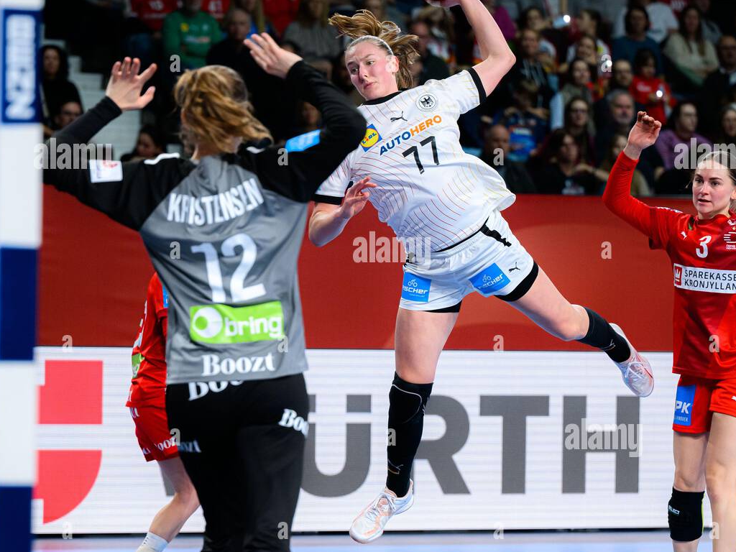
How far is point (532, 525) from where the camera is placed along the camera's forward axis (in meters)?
7.28

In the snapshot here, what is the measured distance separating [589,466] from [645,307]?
1.19 metres

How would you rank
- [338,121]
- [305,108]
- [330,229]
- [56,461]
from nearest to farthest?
[338,121], [330,229], [56,461], [305,108]

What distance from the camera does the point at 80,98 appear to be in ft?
28.0

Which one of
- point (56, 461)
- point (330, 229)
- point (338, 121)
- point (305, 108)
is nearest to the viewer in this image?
point (338, 121)

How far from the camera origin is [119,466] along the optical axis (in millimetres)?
6954

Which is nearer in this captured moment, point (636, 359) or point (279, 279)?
point (279, 279)

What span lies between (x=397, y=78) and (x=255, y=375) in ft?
8.12

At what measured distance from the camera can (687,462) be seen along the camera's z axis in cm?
532

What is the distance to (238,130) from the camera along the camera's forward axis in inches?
152

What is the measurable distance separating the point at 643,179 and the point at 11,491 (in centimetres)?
649

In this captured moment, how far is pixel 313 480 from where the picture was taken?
7140mm

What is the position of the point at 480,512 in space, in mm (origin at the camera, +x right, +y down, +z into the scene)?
(768, 1616, 7245)

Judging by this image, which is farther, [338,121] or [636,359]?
[636,359]

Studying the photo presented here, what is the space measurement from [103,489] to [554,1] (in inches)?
268

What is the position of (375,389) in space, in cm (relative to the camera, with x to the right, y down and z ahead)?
(5, 77, 726)

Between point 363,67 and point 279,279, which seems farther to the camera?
point 363,67

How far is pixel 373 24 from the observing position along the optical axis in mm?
5609

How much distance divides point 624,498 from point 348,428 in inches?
78.7

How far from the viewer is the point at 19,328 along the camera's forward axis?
3.01 meters

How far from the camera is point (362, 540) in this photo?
5561mm

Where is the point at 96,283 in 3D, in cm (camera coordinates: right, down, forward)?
(-178, 5, 703)

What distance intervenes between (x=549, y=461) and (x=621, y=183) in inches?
95.8
